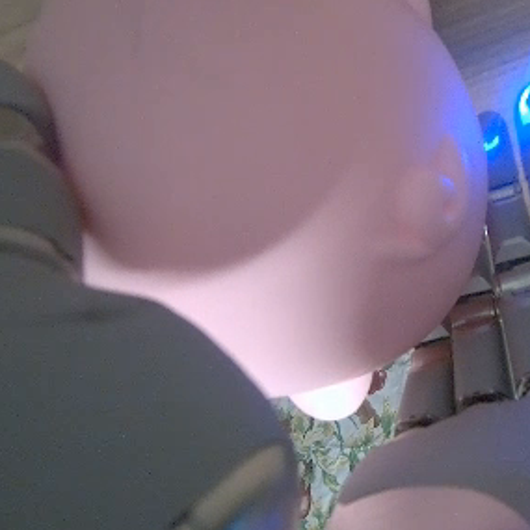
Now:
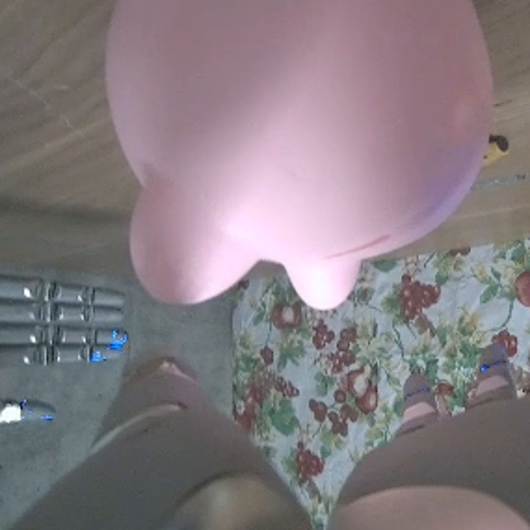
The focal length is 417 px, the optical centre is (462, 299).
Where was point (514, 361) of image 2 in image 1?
hidden
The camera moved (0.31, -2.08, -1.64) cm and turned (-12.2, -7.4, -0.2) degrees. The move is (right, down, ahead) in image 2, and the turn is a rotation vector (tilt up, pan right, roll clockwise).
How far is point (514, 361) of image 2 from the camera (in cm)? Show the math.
In image 1: hidden, so can't triangulate
Depth by eye ≈ 67.9 cm
